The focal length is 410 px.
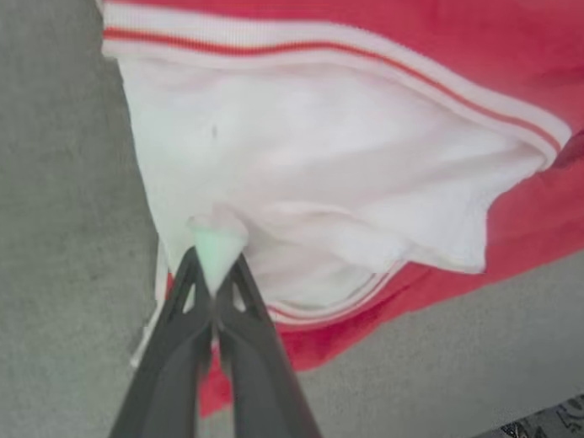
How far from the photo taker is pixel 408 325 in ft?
0.734

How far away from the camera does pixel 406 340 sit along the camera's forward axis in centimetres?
22.6

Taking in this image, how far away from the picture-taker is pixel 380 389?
0.756 ft

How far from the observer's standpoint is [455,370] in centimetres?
24.4

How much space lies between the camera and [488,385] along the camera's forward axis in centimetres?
25.7

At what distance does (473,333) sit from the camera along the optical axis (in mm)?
241

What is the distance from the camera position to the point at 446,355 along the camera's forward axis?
0.783ft

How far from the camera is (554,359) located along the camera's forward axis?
0.889 feet

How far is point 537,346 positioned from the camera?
0.263 metres

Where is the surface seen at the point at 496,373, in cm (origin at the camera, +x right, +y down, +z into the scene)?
(11.2, 8.6, 25.7)

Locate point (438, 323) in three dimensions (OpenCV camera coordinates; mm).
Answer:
(73, 53, 230)

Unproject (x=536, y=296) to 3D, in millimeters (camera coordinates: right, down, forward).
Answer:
(130, 41, 250)

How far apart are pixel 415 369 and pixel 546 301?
8.4cm
